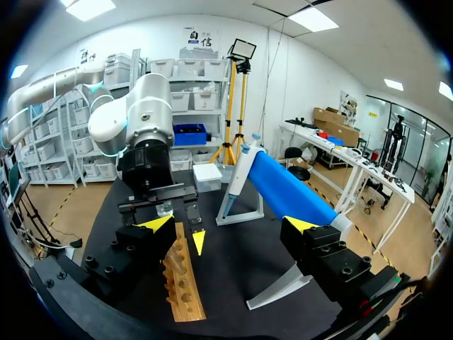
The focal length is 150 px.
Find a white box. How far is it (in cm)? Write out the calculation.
Location: (207, 173)
Endpoints: (195, 179), (221, 175)
Apparent size = sqrt((221 - 195)^2 + (179 - 175)^2) = 26 px
Actual size ≈ 11.0 cm
Distance = focal length * actual size / apparent size = 150 * 11.0 / 26 = 63.5 cm
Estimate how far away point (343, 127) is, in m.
2.235
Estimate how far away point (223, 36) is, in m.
1.718
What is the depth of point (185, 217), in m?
0.472
